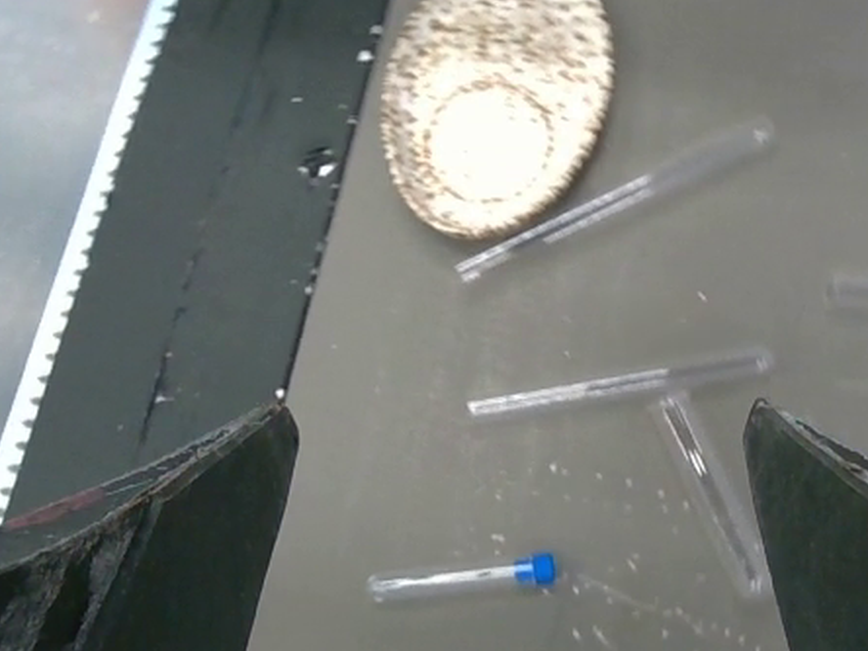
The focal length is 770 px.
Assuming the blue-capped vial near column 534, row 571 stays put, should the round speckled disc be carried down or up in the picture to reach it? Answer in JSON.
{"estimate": "down"}

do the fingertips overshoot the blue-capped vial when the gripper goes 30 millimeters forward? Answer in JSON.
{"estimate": false}

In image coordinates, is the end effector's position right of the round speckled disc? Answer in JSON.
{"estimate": true}

